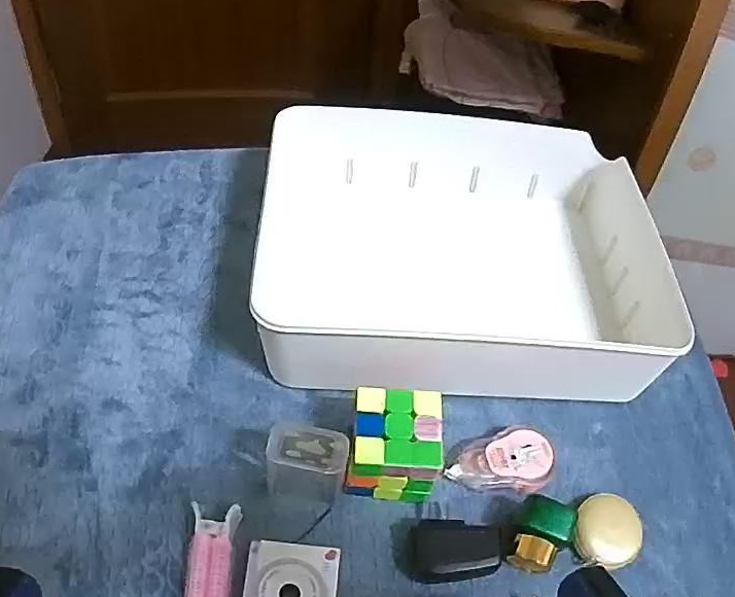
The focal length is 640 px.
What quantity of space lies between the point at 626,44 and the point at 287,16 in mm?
807

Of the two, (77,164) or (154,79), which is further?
(154,79)

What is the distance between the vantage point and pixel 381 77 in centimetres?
147.0

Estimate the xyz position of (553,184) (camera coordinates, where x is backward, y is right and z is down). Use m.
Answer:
(-0.599, 0.182, -0.114)

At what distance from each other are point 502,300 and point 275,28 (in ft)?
3.645

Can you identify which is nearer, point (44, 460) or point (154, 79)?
point (44, 460)

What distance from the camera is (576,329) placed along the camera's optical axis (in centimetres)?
51.8

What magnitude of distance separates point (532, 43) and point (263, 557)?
3.828 feet

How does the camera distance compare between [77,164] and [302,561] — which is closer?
[302,561]

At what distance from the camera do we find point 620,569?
387 millimetres

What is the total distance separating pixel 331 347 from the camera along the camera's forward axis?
0.405m

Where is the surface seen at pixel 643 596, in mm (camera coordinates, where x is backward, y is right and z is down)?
(-375, 198, 196)

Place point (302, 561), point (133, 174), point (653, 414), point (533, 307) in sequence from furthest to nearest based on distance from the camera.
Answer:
point (133, 174) > point (533, 307) > point (653, 414) > point (302, 561)

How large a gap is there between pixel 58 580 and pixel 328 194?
0.405 meters

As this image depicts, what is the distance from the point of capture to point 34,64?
4.457 feet

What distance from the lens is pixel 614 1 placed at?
87.8 cm

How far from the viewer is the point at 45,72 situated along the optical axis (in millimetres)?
1389

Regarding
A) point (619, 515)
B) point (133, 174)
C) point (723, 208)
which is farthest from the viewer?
point (723, 208)

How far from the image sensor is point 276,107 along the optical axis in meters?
1.553

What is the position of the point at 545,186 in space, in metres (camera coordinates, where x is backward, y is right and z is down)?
(-0.601, 0.174, -0.112)

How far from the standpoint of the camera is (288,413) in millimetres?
443

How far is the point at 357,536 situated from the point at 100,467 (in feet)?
0.603

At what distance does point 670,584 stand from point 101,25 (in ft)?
5.012
